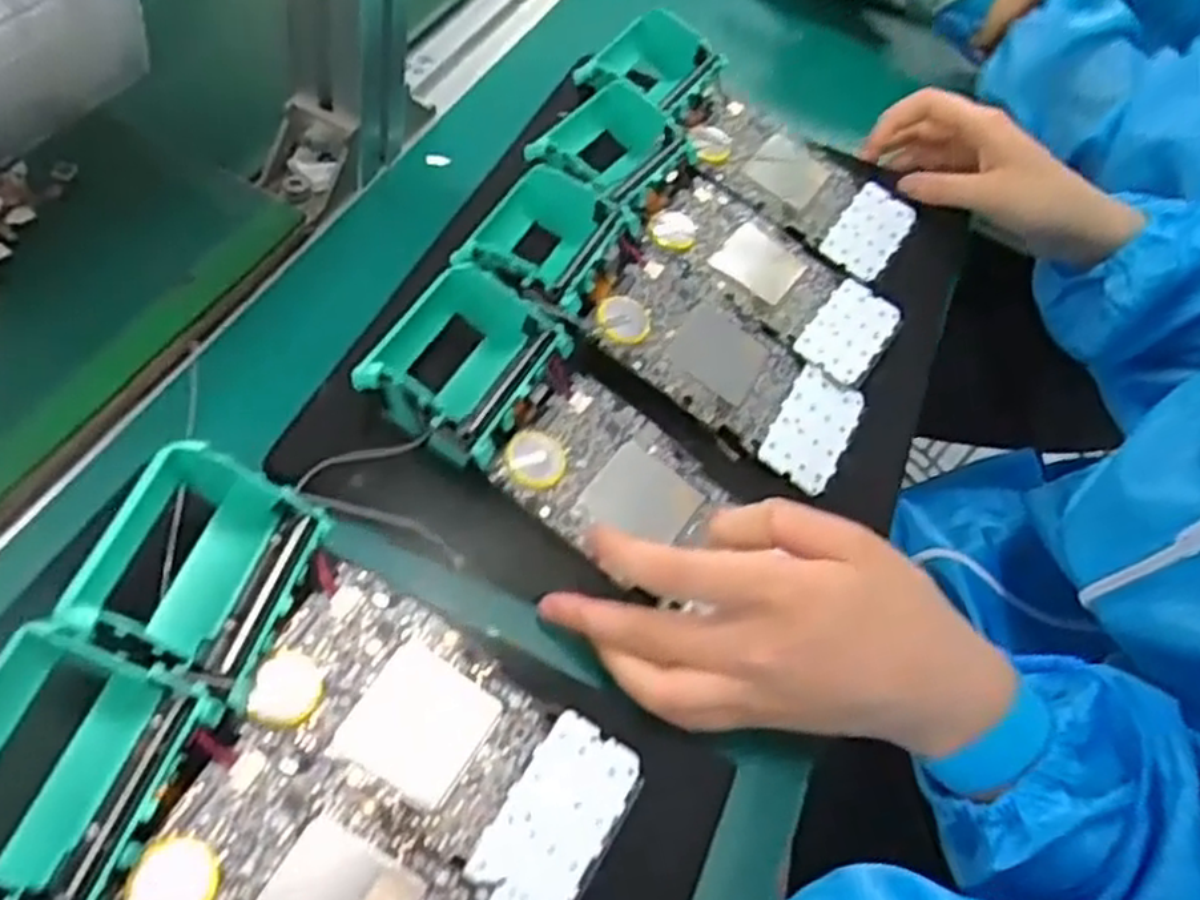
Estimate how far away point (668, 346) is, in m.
0.416
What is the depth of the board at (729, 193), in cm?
47.7
